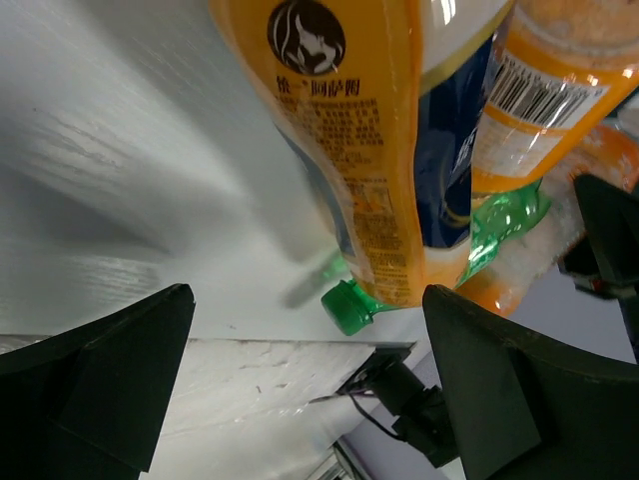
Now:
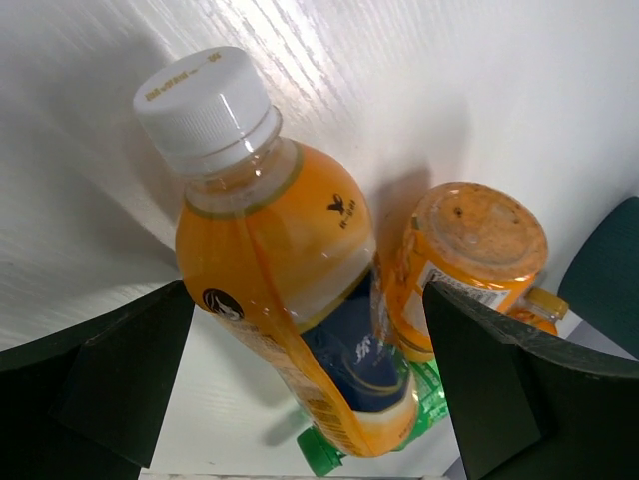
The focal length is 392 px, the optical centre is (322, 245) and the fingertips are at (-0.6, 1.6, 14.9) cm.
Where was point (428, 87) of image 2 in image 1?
out of view
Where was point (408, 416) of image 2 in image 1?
[466, 259]
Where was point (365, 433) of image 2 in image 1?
[427, 275]
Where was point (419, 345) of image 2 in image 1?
[477, 191]
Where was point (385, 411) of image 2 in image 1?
[453, 248]
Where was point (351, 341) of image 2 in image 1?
[463, 130]
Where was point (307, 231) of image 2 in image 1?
out of view
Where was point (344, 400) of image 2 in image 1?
[420, 231]
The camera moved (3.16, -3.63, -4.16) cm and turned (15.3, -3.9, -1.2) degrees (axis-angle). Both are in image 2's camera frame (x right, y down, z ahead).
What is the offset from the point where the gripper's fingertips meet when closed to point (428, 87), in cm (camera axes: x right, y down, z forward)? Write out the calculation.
In image 1: out of view, so can't triangulate
Depth by eye ≈ 18.0 cm
Right of the camera = (x − centre x) × depth / focal length = (428 − 322) × 18.0 / 392 = 4.9 cm
Down from the camera = (y − centre y) × depth / focal length = (87 − 245) × 18.0 / 392 = -7.3 cm
Offset = (right, down, depth) − fingertips = (4.9, -7.3, 18.0) − (-0.6, 1.6, 14.9) = (5.5, -8.9, 3.1) cm
Between the fingers? no
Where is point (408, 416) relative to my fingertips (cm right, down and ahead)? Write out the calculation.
In image 1: (466, 259)
Lens distortion: small
Without the rotation = (466, 259) rotated by (-15.3, 3.9, 1.2) degrees = (504, 373)
Shift in x = 504 − 408 = 96 px
Pixels from centre = 504 − 322 = 182 px
Depth = (focal length × move right − pixels from centre × move ahead) / shift = (392 × 3.16 − 182 × (-4.16)) / 96 = (1238.72 − (-757.12)) / 96 = 1995.84 / 96 = 20.8 cm
Right of the camera = (x − centre x) × depth / focal length = (408 − 322) × 20.8 / 392 = 4.6 cm
Down from the camera = (y − centre y) × depth / focal length = (416 − 245) × 20.8 / 392 = 9.1 cm
Offset = (right, down, depth) − fingertips = (4.6, 9.1, 20.8) − (-0.6, 1.6, 14.9) = (5.2, 7.5, 5.9) cm
Between the fingers? no
